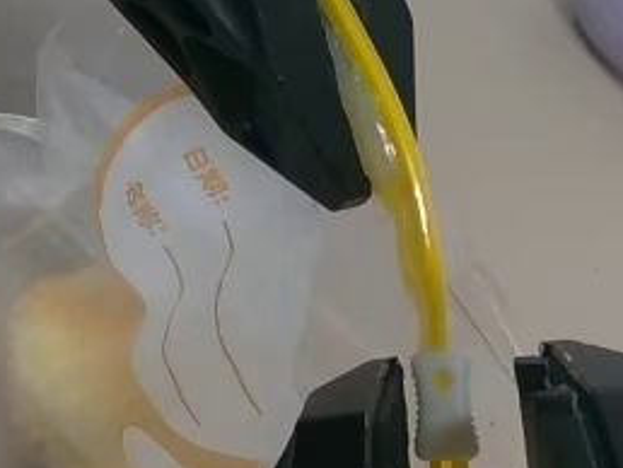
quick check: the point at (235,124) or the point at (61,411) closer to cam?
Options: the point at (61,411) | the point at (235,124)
the point at (235,124)

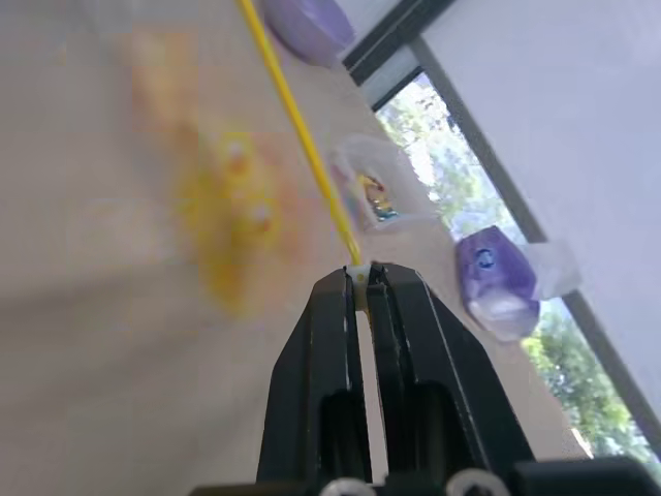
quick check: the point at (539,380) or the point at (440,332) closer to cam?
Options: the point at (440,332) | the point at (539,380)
the point at (440,332)

